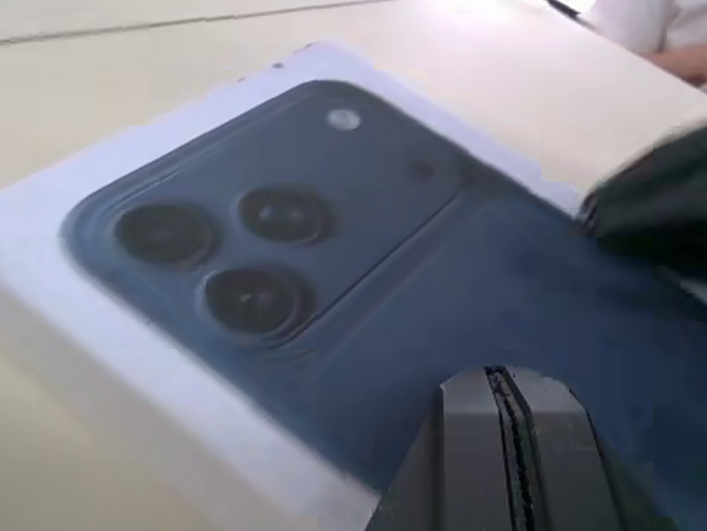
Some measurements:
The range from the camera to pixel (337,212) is 5 inches.
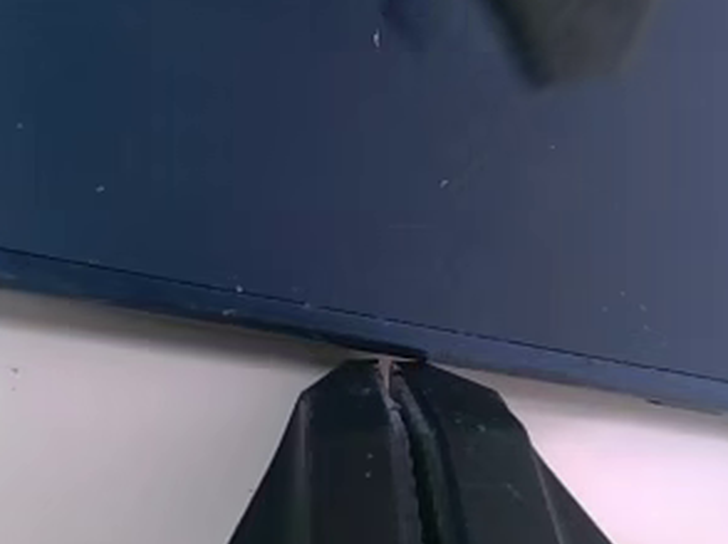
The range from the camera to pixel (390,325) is 4 inches.
